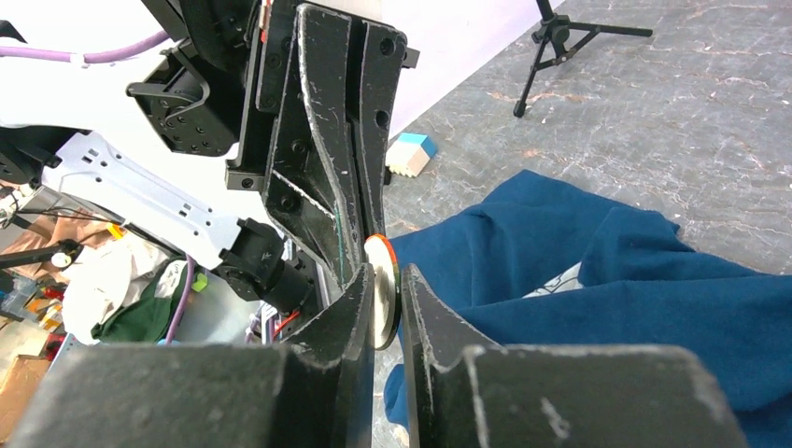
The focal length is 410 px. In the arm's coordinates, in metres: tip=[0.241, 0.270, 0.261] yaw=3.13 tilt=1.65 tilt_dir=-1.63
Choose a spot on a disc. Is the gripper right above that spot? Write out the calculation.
Disc: pixel (380, 256)
Going straight down, the gripper lands at: (571, 447)
Offset right in the picture ≈ -0.002 m
Offset up in the picture ≈ 0.006 m
Picture right, in the arm's axes = (cos(yaw), sin(yaw)) = (cos(3.13), sin(3.13)) = (-1.000, 0.012)
Picture up, in the arm's axes = (-sin(yaw), cos(yaw)) = (-0.012, -1.000)
Move = offset right · picture right + offset up · picture up = -0.002 · (-1.000, 0.012) + 0.006 · (-0.012, -1.000) = (0.002, -0.006) m
Target = tip + move = (0.241, 0.270) + (0.002, -0.006) = (0.243, 0.264) m
Length of the move = √(0.002² + (-0.006)²) = 0.006 m
Lined up (within 0.02 m)? 0.006 < 0.02, so yes
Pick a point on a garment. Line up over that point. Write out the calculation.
Garment: pixel (647, 291)
Going straight down, the gripper lands at: (571, 447)
Offset right in the picture ≈ 0.090 m
Offset up in the picture ≈ 0.071 m
Picture right, in the arm's axes = (cos(yaw), sin(yaw)) = (cos(3.13), sin(3.13)) = (-1.000, 0.012)
Picture up, in the arm's axes = (-sin(yaw), cos(yaw)) = (-0.012, -1.000)
Move = offset right · picture right + offset up · picture up = 0.090 · (-1.000, 0.012) + 0.071 · (-0.012, -1.000) = (-0.091, -0.070) m
Target = tip + move = (0.241, 0.270) + (-0.091, -0.070) = (0.150, 0.200) m
Length of the move = √((-0.091)² + (-0.070)²) = 0.115 m
Lined up before the move (within 0.02 m)? 0.115 ≥ 0.02, so no
